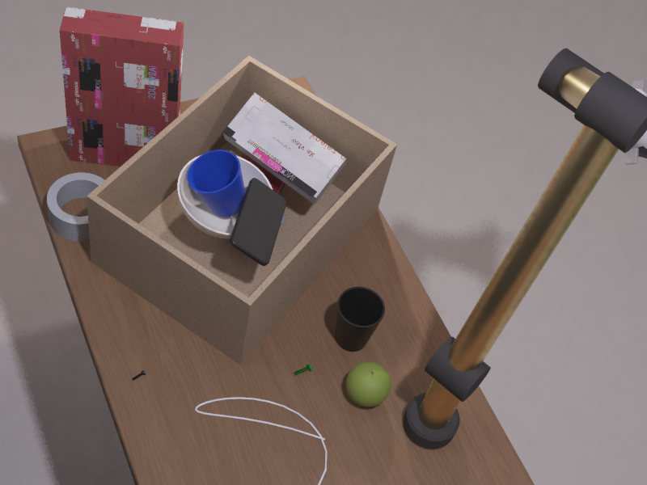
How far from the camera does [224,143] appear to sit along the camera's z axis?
1.82 m

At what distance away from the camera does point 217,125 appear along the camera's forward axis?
1751mm

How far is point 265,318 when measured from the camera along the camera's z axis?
1545mm

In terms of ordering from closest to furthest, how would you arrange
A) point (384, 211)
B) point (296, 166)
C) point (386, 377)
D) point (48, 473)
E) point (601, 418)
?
1. point (386, 377)
2. point (296, 166)
3. point (48, 473)
4. point (601, 418)
5. point (384, 211)

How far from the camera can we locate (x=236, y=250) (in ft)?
5.56

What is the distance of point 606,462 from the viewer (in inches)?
92.64

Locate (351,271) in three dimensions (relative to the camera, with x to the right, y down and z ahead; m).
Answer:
(0.046, 0.048, 1.706)

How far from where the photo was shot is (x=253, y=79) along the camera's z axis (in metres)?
1.75

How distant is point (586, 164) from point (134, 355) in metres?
0.76

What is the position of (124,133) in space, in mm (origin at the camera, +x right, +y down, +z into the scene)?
(-330, -180, 1697)

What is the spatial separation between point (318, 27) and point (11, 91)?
0.92 meters

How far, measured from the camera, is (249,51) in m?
2.98

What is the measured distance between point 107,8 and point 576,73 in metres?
2.03

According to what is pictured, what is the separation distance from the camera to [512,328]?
2.54 metres

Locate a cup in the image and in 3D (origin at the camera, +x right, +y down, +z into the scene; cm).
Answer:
(215, 178), at (-17.3, -10.3, 164.0)

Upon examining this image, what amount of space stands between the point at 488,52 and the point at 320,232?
1.75 metres

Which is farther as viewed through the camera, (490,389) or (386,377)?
(490,389)
